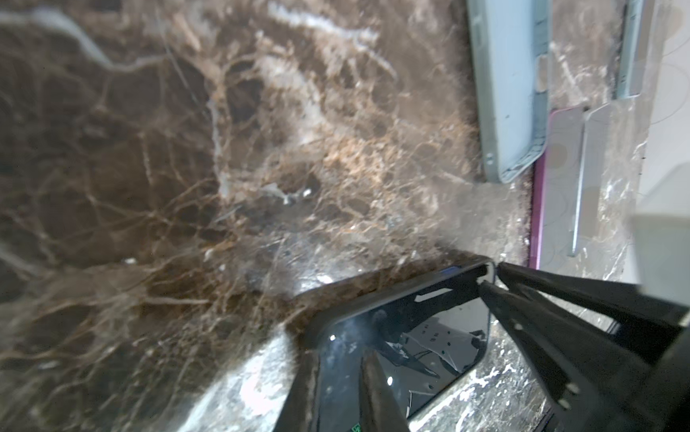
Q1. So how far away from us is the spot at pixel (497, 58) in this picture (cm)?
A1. 16.4 centimeters.

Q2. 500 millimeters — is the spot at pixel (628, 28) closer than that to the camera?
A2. Yes.

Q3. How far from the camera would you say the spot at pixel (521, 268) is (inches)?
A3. 6.5 inches.

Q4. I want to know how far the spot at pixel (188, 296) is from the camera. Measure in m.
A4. 0.086 meters.

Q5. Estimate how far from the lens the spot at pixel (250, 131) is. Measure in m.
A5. 0.089 meters.

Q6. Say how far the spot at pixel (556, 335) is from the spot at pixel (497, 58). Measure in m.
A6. 0.147 meters.

